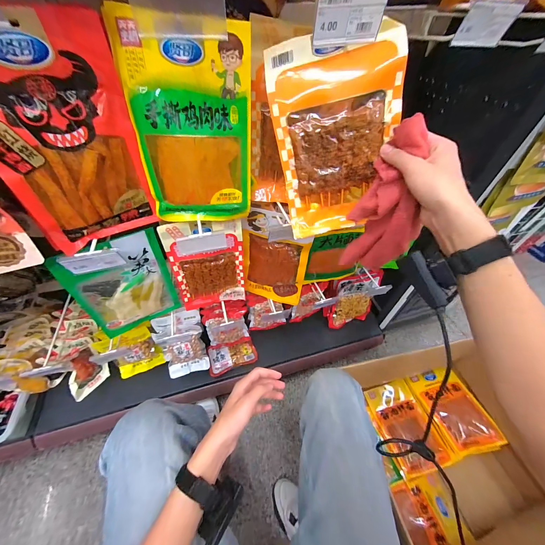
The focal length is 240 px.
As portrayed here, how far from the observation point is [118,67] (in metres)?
0.30

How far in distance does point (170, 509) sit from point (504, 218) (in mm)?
893

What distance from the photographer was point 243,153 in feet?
1.25

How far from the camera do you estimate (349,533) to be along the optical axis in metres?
0.37

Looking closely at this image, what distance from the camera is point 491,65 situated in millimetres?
491

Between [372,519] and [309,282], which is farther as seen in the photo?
[309,282]

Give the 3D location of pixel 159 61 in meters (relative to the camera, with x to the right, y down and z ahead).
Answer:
(-0.142, -0.265, 0.296)

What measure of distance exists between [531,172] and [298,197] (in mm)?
495

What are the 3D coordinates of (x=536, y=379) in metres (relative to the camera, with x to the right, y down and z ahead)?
(0.252, 0.102, 0.224)

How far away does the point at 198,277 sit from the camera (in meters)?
0.57

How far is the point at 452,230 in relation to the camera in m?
0.27

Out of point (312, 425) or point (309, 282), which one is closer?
point (312, 425)

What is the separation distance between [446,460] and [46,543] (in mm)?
1203

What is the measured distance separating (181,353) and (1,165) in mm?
557

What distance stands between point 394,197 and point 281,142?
0.17 m

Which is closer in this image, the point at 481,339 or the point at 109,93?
the point at 481,339

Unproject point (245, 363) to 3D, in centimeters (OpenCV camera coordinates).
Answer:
(-9.4, 31.6, 82.0)

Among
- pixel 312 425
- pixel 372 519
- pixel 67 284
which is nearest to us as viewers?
pixel 372 519

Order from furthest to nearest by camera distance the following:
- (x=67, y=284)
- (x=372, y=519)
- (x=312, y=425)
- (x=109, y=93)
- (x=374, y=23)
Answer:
(x=312, y=425), (x=67, y=284), (x=372, y=519), (x=109, y=93), (x=374, y=23)

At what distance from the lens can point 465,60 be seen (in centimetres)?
53.1

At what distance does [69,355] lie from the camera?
0.64 meters

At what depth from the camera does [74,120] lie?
0.30 m

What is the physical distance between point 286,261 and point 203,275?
0.686 feet
